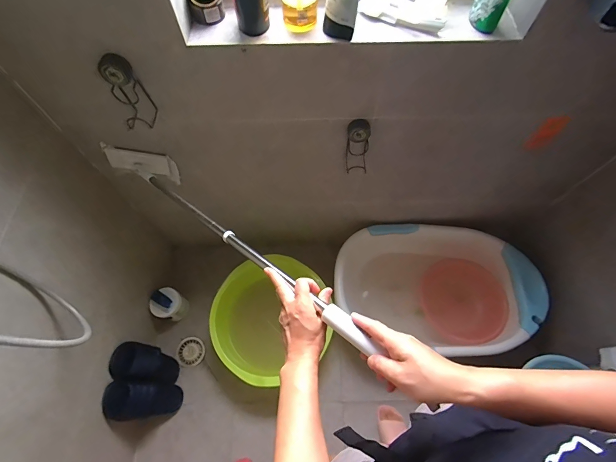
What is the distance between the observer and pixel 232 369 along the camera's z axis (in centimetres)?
109.9

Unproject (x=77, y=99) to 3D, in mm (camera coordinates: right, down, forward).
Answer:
(-539, -307, 744)

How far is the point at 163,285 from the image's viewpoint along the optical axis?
1.287 metres

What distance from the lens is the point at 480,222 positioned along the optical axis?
49.77 inches

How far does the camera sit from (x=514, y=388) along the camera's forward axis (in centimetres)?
32.1

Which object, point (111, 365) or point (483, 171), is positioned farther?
point (483, 171)

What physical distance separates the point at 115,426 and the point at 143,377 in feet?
0.486

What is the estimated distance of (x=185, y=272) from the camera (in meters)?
1.359

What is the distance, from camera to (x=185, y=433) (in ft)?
3.718

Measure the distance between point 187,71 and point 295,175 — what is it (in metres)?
0.500

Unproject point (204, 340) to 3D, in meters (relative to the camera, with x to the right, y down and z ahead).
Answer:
(-0.430, 0.452, 1.314)

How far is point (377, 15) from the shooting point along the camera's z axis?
64.5 cm

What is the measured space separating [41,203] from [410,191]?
1098 mm

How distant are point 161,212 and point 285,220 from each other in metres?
0.503

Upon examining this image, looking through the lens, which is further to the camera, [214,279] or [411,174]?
[214,279]

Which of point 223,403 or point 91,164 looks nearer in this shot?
point 91,164

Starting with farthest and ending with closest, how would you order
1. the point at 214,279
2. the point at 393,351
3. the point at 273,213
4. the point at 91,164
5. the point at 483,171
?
the point at 214,279 → the point at 273,213 → the point at 483,171 → the point at 91,164 → the point at 393,351

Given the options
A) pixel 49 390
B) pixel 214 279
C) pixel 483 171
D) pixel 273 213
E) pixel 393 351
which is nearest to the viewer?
pixel 393 351

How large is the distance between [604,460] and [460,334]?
1046 millimetres

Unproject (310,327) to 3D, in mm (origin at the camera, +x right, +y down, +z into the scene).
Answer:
(4, 137, 450)

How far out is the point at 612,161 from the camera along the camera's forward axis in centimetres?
93.3

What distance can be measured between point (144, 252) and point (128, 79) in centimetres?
73.8

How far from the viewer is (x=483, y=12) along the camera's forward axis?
0.614 metres
